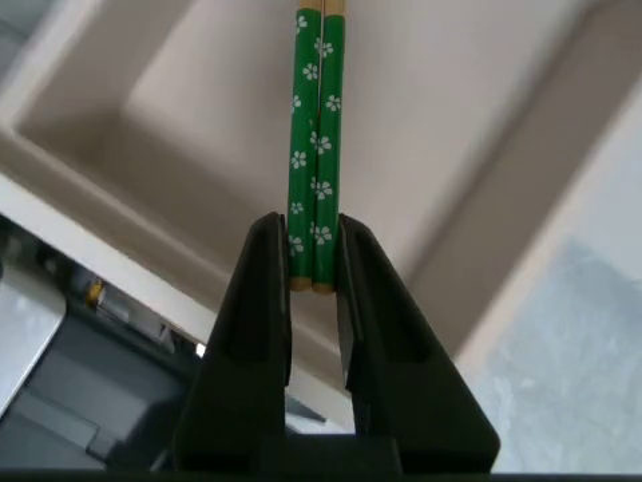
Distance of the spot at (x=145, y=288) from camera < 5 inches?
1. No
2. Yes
1
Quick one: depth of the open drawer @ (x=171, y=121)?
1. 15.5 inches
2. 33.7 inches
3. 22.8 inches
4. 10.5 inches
1
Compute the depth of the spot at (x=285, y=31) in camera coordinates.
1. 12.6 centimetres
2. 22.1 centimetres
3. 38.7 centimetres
3
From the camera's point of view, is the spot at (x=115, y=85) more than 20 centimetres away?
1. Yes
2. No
1
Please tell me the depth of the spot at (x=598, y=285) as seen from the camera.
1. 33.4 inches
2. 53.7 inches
1
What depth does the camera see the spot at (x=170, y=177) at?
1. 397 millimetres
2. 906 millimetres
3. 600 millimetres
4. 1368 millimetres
1
